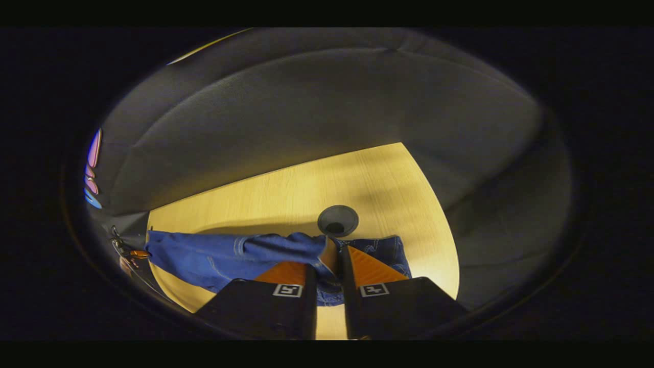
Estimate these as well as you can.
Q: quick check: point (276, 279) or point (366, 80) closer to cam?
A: Point (276, 279)
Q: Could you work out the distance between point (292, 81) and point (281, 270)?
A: 22.6 cm
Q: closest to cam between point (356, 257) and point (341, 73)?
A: Point (356, 257)
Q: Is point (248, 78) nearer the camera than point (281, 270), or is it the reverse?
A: Point (281, 270)
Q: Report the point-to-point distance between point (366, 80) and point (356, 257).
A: 23.0 cm
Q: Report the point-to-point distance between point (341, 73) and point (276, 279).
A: 24.4 cm
